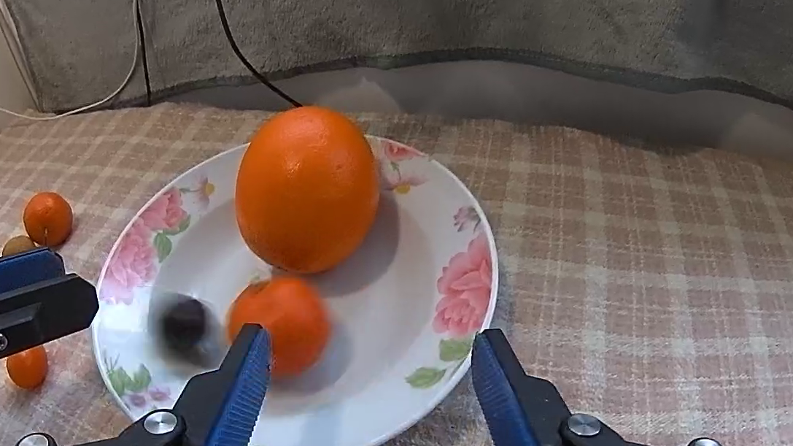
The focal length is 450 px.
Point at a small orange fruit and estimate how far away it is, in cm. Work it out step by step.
Pixel: (289, 309)
Opposite edges: (244, 290), (320, 355)
Size in the image = √((320 - 244)² + (355 - 290)²) = 100 px
True size ≈ 3.7 cm
Depth = focal length · true size / size in the image = 450 · 3.7 / 100 = 16.6 cm
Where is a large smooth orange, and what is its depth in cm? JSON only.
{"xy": [306, 185], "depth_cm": 17.5}
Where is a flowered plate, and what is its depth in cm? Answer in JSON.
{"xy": [411, 300], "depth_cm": 18.7}
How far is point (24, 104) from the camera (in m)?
0.42
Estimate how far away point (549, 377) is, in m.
0.17
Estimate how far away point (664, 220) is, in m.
0.22
